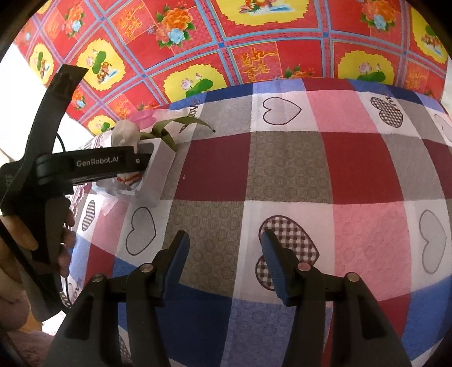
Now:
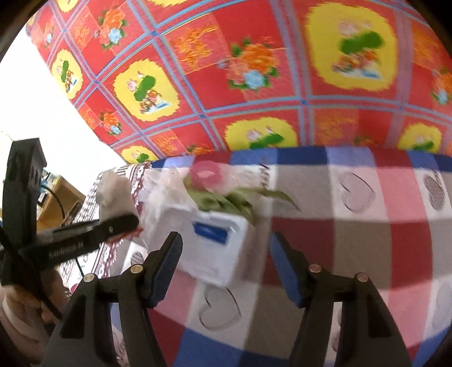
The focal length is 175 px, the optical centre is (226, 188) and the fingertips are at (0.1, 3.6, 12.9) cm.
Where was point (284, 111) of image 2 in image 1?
[206, 57]
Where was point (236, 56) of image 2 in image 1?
[160, 21]
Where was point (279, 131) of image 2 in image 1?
[207, 75]
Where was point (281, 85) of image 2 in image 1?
[198, 35]
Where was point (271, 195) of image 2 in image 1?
[192, 125]
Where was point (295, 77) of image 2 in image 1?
[209, 26]
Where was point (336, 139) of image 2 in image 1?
[264, 75]
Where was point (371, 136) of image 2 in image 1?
[300, 67]
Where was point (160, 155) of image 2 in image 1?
[117, 120]
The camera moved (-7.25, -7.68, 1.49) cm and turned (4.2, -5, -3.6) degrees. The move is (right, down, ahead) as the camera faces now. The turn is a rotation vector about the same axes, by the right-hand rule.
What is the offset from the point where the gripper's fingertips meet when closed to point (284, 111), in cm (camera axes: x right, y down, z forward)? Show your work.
In image 1: (206, 57)
Lens distortion: too large to triangulate
Depth by eye ≈ 19.2 cm
Right of the camera ≈ 7.1 cm
Down from the camera ≈ -9.5 cm
Offset = (right, down, depth) − fingertips = (7.1, -9.5, 19.2) − (0.1, 3.6, 12.9) = (7.0, -13.1, 6.3) cm
Between the fingers? no
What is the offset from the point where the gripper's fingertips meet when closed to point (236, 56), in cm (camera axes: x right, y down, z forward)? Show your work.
In image 1: (160, 21)
Lens distortion: too large to triangulate
Depth by eye ≈ 14.6 cm
Right of the camera ≈ 1.1 cm
Down from the camera ≈ -14.1 cm
Offset = (right, down, depth) − fingertips = (1.1, -14.1, 14.6) − (0.1, 3.6, 12.9) = (1.0, -17.7, 1.7) cm
Between the fingers? no
